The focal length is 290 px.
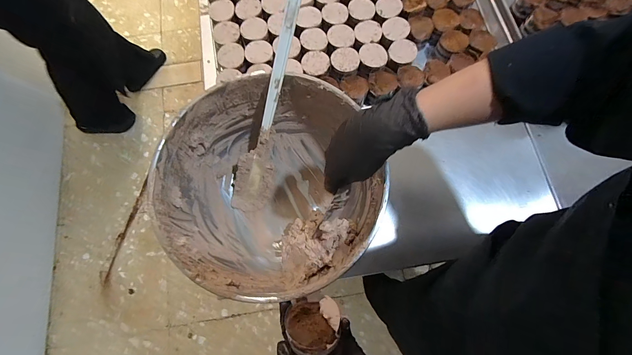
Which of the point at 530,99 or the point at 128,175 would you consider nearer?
the point at 530,99

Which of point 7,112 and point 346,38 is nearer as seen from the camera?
point 346,38

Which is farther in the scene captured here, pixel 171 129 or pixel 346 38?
pixel 346 38

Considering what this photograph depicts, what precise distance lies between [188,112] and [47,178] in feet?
5.148

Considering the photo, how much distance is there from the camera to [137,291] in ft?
4.035

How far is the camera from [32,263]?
141.2 cm

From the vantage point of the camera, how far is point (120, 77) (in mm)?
1240

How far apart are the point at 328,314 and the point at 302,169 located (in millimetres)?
333

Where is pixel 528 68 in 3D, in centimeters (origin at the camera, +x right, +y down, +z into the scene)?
(19.4, -9.9, 26.7)

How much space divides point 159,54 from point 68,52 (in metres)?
0.501

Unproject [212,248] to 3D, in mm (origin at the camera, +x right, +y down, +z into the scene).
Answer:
(-174, 119, 492)

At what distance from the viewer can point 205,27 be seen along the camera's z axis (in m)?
0.700

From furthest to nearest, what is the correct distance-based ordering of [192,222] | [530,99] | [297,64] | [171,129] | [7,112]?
[7,112], [297,64], [192,222], [171,129], [530,99]

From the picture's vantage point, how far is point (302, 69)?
589 millimetres

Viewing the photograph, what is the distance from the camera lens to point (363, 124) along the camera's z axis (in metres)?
0.310

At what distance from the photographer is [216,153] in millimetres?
547

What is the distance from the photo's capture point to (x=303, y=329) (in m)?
0.311

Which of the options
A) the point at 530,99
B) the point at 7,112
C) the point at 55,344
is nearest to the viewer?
the point at 530,99

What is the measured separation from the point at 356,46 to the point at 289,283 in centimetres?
48.7

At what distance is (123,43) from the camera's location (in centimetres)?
125.2

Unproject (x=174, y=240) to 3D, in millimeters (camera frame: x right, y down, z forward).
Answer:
(-197, 88, 409)

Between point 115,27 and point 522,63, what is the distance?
1963 millimetres

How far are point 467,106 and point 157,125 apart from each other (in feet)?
4.870
